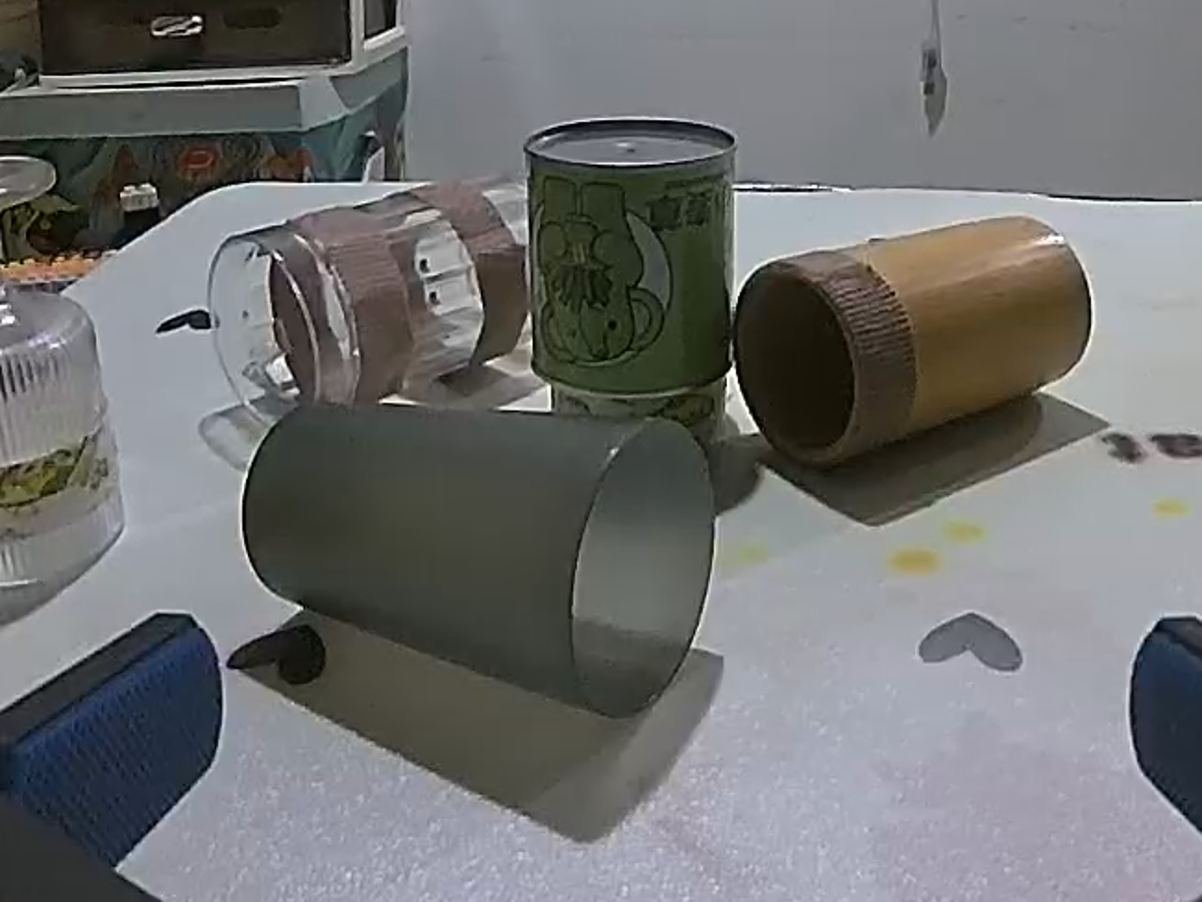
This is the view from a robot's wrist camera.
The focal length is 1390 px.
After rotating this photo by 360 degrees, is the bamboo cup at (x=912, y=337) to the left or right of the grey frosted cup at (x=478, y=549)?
right
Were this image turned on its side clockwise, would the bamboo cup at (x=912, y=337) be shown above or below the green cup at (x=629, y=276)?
below
